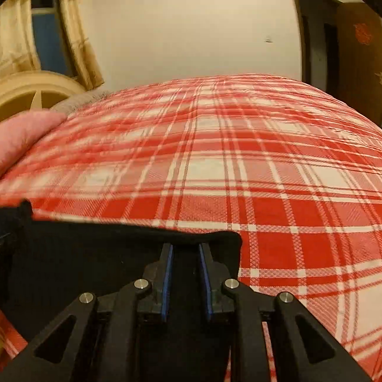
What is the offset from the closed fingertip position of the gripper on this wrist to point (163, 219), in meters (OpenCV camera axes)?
(-0.023, -0.015, 0.050)

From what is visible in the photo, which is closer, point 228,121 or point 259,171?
point 259,171

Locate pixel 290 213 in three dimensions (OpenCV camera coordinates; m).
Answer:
(0.099, 0.021, 0.160)

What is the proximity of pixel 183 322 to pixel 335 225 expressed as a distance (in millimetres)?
166

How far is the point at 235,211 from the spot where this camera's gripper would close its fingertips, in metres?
0.07

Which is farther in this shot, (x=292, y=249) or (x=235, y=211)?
(x=235, y=211)

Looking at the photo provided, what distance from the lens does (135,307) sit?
6.0 cm

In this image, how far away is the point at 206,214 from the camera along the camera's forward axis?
0.17m

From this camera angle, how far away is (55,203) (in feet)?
0.75

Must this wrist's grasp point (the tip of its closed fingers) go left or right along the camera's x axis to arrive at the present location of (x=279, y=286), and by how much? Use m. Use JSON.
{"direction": "right", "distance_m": 0.072}

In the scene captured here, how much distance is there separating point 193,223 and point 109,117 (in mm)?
578

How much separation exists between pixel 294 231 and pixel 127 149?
0.31m

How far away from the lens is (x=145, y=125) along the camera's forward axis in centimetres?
42.4

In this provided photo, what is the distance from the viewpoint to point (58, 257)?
0.425 ft

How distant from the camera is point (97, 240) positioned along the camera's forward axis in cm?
14.3

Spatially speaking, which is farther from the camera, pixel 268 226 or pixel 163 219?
pixel 163 219

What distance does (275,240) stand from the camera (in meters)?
0.14

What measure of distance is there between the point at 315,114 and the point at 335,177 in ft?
1.06

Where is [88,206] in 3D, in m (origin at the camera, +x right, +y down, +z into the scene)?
(-0.136, 0.019, 0.214)

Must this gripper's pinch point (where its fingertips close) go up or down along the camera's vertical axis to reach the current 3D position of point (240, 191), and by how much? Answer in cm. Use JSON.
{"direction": "up", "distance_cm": 4.4}

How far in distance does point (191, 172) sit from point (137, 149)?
0.477 ft

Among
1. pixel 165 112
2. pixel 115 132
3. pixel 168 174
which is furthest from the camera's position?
pixel 165 112

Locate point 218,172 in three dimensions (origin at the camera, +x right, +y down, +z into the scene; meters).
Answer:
(0.034, -0.024, 0.222)

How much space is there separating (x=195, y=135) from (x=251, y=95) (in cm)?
35.7

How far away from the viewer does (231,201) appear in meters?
0.18

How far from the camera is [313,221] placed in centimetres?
14.8

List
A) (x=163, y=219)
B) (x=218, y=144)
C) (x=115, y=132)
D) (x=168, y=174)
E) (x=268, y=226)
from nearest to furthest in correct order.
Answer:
(x=268, y=226), (x=163, y=219), (x=168, y=174), (x=218, y=144), (x=115, y=132)
